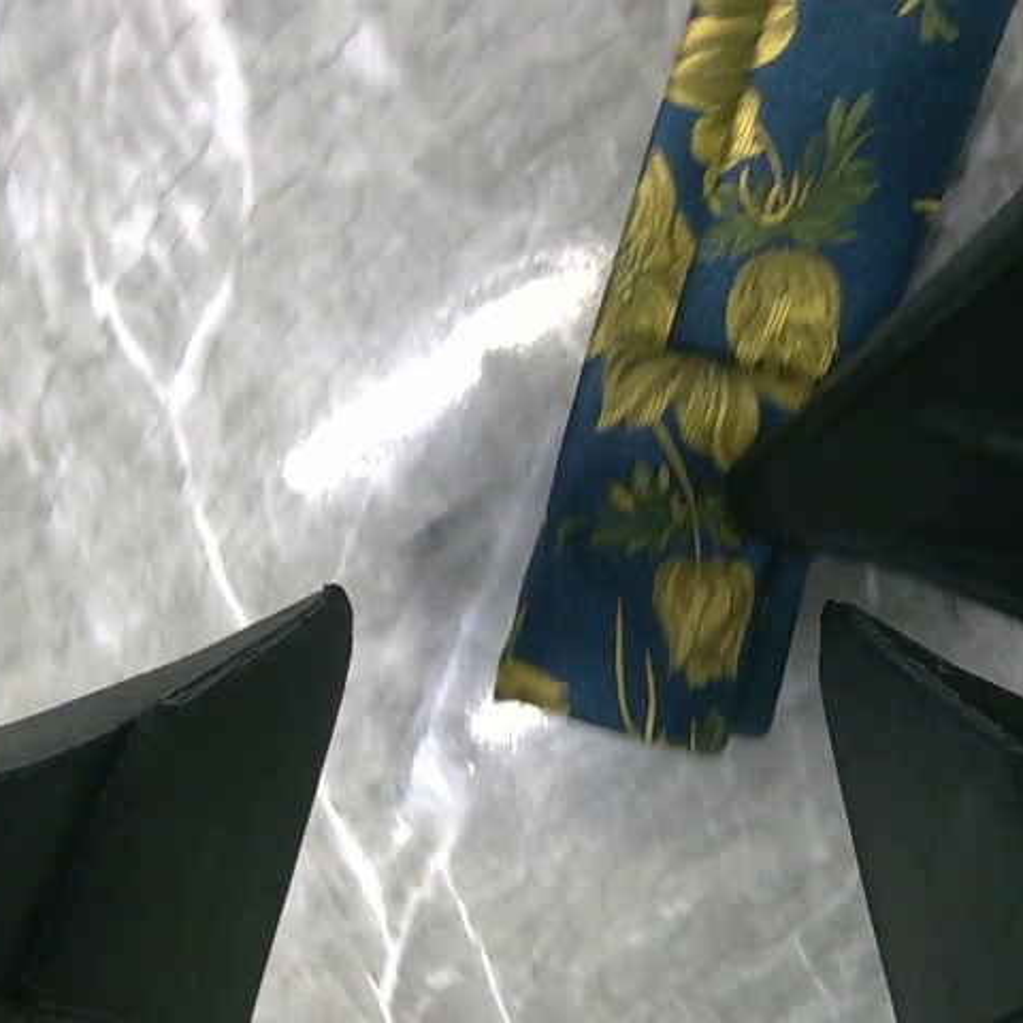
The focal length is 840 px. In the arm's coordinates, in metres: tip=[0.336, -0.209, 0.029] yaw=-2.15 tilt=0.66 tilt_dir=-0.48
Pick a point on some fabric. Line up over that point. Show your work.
Fabric: at (815, 118)
Going straight down, the gripper lands at: (582, 615)
Offset right in the image ≈ 0.037 m
Offset up in the image ≈ 0.082 m
Image right, in the arm's axes = (cos(yaw), sin(yaw)) = (cos(-2.15), sin(-2.15)) = (-0.547, -0.837)
Image up, in the arm's axes = (-sin(yaw), cos(yaw)) = (0.837, -0.547)
Move = offset right × image right + offset up × image up = 0.037 × (-0.547, -0.837) + 0.082 × (0.837, -0.547) = (0.048, -0.076) m
New position = tip + move = (0.336, -0.209) + (0.048, -0.076) = (0.384, -0.285) m
Distance to move = √(0.048² + (-0.076)²) = 0.090 m
Lined up to begin with (within 0.02 m)? 0.090 ≥ 0.02, so no
